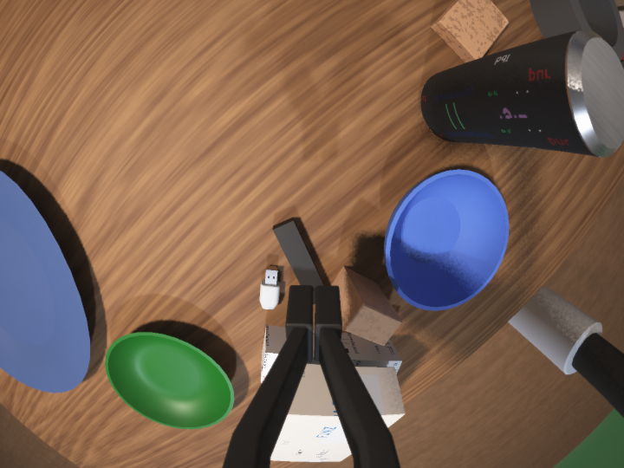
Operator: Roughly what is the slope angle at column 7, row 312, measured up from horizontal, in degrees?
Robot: 0
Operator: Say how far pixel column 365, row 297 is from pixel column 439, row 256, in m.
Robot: 0.08
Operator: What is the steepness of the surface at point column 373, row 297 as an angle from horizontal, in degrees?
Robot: 90
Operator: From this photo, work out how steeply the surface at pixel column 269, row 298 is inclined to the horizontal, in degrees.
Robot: 0
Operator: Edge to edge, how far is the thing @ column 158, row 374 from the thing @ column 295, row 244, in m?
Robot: 0.09
